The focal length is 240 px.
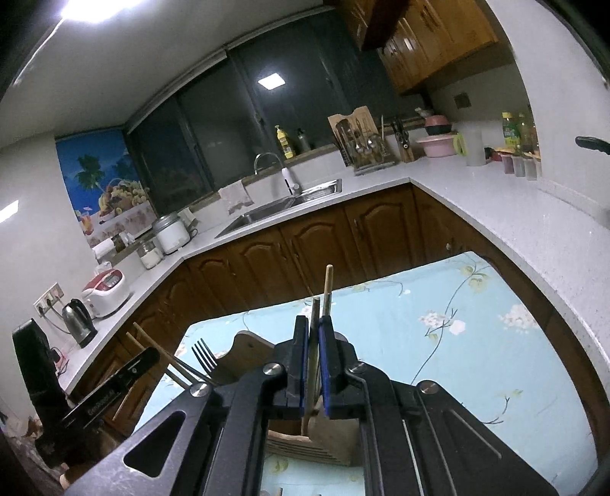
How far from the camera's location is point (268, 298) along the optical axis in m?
1.455

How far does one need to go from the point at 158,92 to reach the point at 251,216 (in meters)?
1.632

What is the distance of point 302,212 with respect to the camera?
115.5 cm

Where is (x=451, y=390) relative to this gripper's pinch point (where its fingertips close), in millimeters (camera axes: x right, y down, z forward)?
(181, 129, 98)

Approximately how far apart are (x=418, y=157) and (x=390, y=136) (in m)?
0.236

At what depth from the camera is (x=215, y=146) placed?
1.706 meters

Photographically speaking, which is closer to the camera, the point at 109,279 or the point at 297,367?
the point at 297,367

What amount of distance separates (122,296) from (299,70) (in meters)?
1.952

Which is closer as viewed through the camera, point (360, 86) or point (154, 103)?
point (360, 86)

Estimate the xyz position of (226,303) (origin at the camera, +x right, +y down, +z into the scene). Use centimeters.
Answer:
(-57.0, 28.5, 152.4)

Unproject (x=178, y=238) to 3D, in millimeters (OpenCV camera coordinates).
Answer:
(-1031, -186, 1643)

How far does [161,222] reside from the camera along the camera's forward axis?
156.2cm

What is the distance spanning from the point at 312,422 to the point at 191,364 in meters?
0.445

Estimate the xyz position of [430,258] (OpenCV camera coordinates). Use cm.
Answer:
(62.5, -1.6, 110.3)

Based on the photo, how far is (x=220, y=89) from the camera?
146.9 cm

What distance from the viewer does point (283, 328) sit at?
480 mm

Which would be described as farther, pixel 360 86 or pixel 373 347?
pixel 360 86

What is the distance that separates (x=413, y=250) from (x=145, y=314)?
4.875ft

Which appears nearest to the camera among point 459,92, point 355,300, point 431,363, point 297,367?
point 297,367

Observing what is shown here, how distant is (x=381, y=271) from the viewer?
4.178 feet

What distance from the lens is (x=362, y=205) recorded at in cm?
110.7

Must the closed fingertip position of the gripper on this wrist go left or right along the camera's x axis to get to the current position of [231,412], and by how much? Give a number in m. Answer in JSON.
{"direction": "left", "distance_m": 0.023}

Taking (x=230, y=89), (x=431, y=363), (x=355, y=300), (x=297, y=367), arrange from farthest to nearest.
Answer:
(x=230, y=89), (x=355, y=300), (x=431, y=363), (x=297, y=367)

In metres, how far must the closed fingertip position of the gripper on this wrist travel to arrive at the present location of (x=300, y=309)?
0.393

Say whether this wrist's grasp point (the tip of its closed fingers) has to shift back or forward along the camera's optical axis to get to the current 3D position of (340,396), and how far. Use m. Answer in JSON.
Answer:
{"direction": "back", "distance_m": 0.064}

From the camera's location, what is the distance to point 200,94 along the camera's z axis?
4.895 feet

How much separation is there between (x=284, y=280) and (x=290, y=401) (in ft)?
4.318
